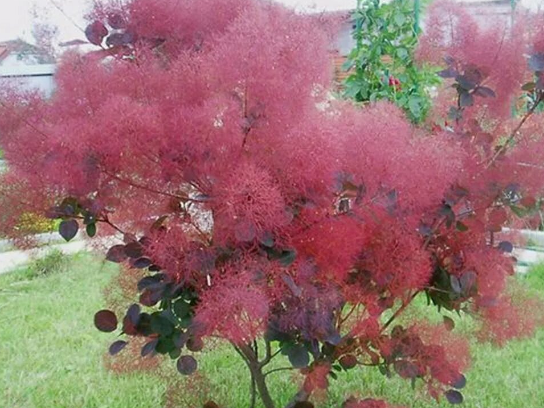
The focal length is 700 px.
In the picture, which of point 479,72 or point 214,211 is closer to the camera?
point 214,211

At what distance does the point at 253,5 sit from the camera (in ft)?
5.01

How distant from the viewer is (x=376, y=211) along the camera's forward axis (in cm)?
146

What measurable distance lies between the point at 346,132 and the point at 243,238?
33cm

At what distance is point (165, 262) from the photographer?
4.45 ft

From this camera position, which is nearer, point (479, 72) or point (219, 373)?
point (479, 72)

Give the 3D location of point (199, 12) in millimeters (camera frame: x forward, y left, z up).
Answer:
(1513, 157, 412)

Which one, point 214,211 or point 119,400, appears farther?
point 119,400

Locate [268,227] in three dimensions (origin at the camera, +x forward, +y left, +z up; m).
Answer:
(1.30, 0.01, -0.04)

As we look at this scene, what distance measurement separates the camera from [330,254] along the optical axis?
1.39 metres

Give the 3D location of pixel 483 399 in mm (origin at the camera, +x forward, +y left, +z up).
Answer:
(2345, -723, -669)

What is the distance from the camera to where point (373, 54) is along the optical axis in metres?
3.55

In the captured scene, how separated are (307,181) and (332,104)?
0.99 feet

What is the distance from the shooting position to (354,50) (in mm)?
3630

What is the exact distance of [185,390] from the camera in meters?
1.86

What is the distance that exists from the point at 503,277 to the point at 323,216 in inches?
22.9

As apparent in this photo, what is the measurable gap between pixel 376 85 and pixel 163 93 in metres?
2.41

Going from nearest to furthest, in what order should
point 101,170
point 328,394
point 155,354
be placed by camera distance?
point 101,170 < point 155,354 < point 328,394

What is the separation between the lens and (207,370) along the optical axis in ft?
8.50

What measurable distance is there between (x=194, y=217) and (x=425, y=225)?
511mm

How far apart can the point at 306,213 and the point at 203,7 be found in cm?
51

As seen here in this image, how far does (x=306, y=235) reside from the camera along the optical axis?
1400 millimetres

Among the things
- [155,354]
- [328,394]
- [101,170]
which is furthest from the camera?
[328,394]
